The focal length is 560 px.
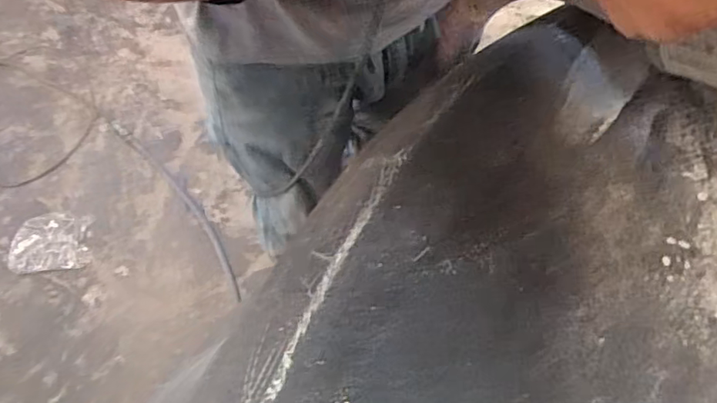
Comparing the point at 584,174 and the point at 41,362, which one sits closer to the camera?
the point at 584,174

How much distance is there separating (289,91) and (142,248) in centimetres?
94.4

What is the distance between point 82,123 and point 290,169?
3.506 feet

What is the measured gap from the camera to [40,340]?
1247 mm

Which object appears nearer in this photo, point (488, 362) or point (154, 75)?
point (488, 362)

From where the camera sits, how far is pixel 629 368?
0.630 feet

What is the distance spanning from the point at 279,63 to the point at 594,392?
0.417m

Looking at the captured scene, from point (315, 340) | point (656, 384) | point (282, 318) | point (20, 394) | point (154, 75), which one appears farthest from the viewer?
point (154, 75)

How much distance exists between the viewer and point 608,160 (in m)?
0.241

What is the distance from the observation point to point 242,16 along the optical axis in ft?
1.579

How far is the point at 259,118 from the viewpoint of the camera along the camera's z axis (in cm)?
60.3

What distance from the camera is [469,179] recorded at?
24.8 cm

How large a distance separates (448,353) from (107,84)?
5.238ft

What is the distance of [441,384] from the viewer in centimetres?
19.5

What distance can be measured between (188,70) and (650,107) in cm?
151.3

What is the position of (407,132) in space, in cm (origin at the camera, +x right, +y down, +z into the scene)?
(2.4, -3.4, 28.2)

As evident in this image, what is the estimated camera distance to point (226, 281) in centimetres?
132.7

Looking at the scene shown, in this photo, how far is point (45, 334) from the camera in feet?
4.117

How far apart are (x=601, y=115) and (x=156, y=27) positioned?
159.0 centimetres

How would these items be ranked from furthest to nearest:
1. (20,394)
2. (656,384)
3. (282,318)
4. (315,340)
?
(20,394) > (282,318) > (315,340) > (656,384)

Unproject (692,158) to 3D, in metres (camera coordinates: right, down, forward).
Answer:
(0.138, -0.017, 0.238)

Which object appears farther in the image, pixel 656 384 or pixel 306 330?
pixel 306 330

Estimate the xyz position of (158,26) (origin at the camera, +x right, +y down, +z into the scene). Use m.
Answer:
(-0.586, -0.511, 1.607)
